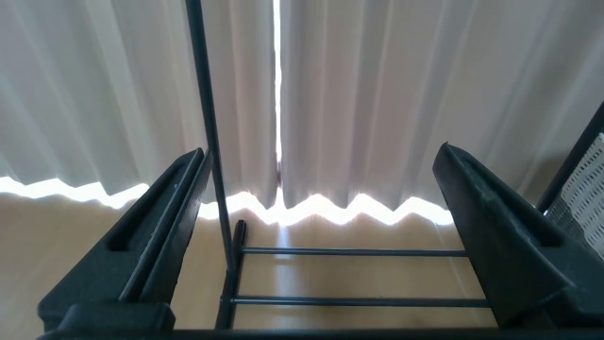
* **viewer distance to the spot at pixel 385,296 (inches):** 31.1
* **the spot at pixel 373,14 distance from viewpoint (inches):** 27.6
* **range to the spot at pixel 35,292 (inches):** 30.3
* **real distance the spot at pixel 35,292 to the spot at pixel 385,296 (inches):** 35.3
* **range the spot at pixel 373,14 to the spot at pixel 316,183 (inches):** 20.4
* **point-to-point distance the spot at pixel 65,220–the spot at pixel 274,95 (inches):** 30.0
* **the spot at pixel 406,160 camera distance (inches):** 36.1
